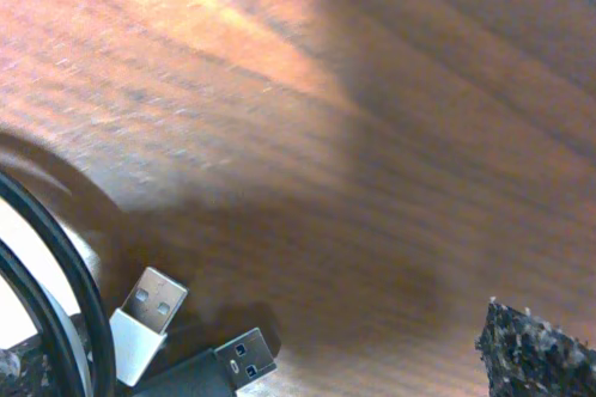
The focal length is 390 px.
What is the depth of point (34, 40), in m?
0.090
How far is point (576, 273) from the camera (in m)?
0.108
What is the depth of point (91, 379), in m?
0.090
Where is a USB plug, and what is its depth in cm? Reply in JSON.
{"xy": [140, 321], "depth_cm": 9.4}
